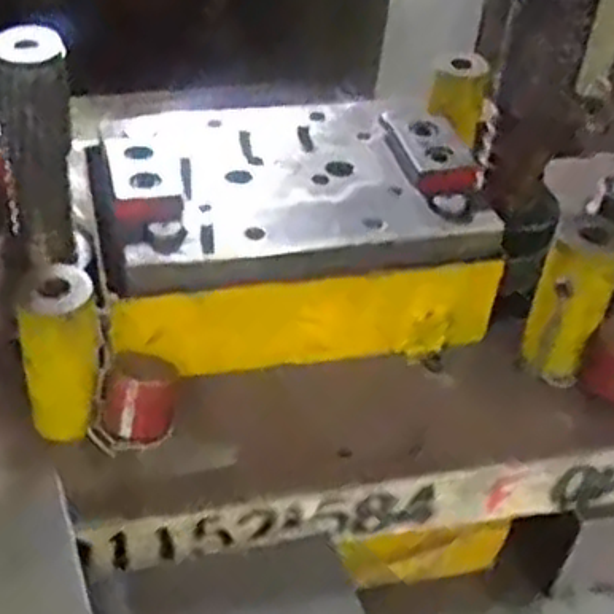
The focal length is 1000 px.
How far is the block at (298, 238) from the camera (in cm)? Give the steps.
Opposite edges: (103, 255), (501, 221)
Physical span ≈ 25.3 cm
Apparent span = sqrt((501 - 103)^2 + (255 - 221)^2) = 399 px
Depth = focal length * physical span / apparent span = 1000 * 25.3 / 399 = 63.4 cm
